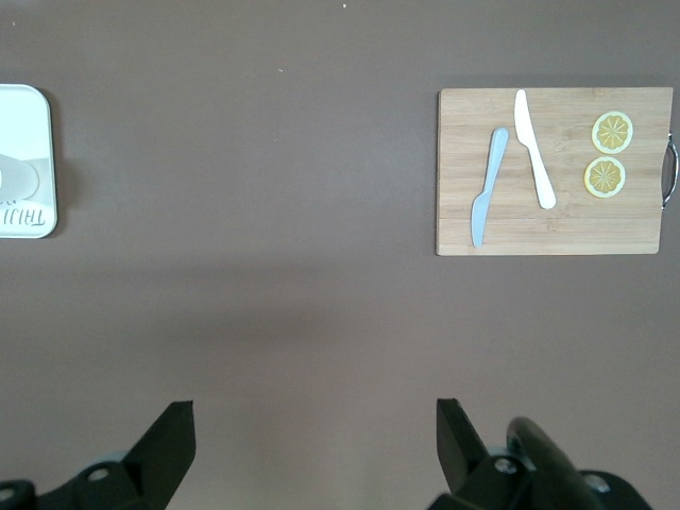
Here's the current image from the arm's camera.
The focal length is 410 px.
Question: How far from the camera would you say the spot at pixel column 326, row 461 is?
(1) 13.1 inches
(2) 26.0 inches
(3) 51.7 inches
(4) 102.7 inches
Answer: (2)

Question: How far into the scene is the spot at pixel column 492, row 149, counting from the camera?
(1) 60.0 inches
(2) 23.2 inches
(3) 37.3 inches
(4) 14.4 inches
Answer: (2)

Question: What depth does the camera see the spot at pixel column 228, row 165 at?
(1) 23.9 inches
(2) 92.9 inches
(3) 47.1 inches
Answer: (1)

Question: Range to the spot at pixel column 423, row 50?
(1) 50.1 inches
(2) 10.7 inches
(3) 23.2 inches
Answer: (3)

Question: What distance is the spot at pixel column 100, row 197 from the camera at?
(1) 24.1 inches
(2) 44.3 inches
(3) 13.1 inches
(4) 81.5 inches
Answer: (1)

Question: Tell me how far into the scene the spot at pixel column 294, row 145 sits, measured from the camera.
(1) 23.8 inches
(2) 13.7 inches
Answer: (1)

